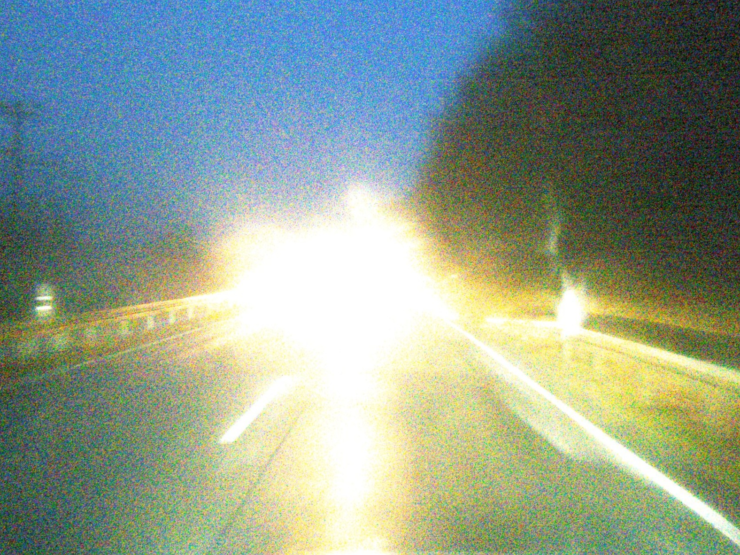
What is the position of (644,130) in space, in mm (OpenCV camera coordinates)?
(7878, -4016, 21387)

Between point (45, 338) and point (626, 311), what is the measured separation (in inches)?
407

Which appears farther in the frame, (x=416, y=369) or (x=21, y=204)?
(x=21, y=204)

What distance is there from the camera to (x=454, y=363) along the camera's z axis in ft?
41.9

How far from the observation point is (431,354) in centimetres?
1374

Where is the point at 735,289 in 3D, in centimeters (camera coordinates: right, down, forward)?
(521, 16, 1057)

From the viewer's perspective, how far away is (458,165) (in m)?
43.9

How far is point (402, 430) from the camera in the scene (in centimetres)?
734

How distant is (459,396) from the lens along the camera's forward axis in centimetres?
936

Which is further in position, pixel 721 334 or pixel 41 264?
pixel 41 264

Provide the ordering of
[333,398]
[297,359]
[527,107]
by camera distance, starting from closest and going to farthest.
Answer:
1. [333,398]
2. [297,359]
3. [527,107]

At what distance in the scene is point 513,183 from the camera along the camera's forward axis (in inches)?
1448

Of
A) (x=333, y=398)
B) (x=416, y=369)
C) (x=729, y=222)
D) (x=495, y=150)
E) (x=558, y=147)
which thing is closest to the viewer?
(x=333, y=398)

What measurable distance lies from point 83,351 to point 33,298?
1862 millimetres

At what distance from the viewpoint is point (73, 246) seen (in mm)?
13217

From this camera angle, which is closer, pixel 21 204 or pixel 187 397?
pixel 187 397

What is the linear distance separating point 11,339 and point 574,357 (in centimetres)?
935

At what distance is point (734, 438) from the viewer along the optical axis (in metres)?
7.06

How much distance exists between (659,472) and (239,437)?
12.1 ft

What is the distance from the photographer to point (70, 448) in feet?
21.6

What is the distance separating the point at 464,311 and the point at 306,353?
12.7m

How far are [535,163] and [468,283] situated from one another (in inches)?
363

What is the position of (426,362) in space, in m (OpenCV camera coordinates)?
(0.96, 1.37, 12.77)
